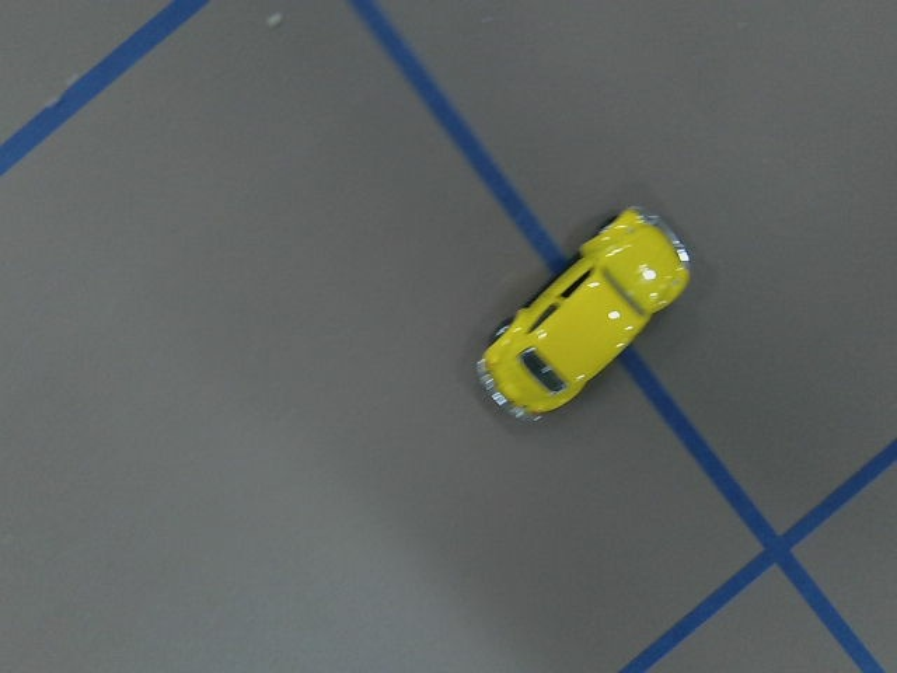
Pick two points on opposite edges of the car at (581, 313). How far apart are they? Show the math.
Physical size ≈ 4.6 cm
Edge pixels: (551, 281), (619, 352)
Size in pixels = √((619 − 551)² + (352 − 281)²) = 98 px
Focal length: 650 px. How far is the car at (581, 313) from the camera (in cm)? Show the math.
Distance = focal length × physical size / size in pixels = 650 × 4.6 / 98 = 30.5 cm
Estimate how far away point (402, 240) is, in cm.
31.6
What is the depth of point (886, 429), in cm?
35.5
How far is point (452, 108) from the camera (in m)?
0.31
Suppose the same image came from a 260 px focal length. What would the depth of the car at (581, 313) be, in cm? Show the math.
Distance = focal length × physical size / size in pixels = 260 × 4.6 / 98 = 12.2 cm
